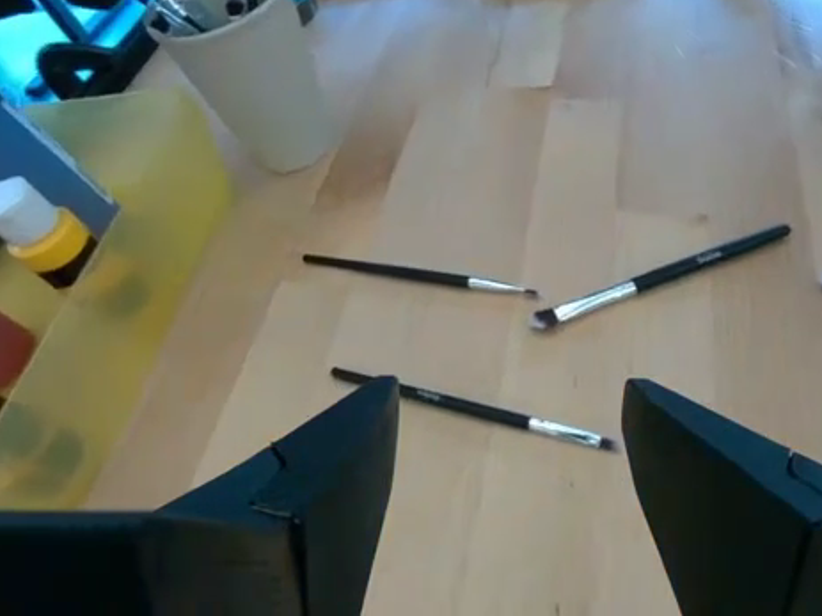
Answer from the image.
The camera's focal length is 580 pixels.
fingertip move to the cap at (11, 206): left: 0.22 m, then up: 0.01 m, then forward: 0.16 m
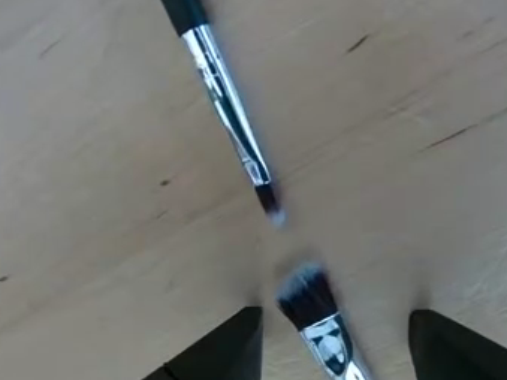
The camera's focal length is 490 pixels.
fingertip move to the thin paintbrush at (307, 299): left: 0.01 m, then up: 0.01 m, then back: 0.01 m
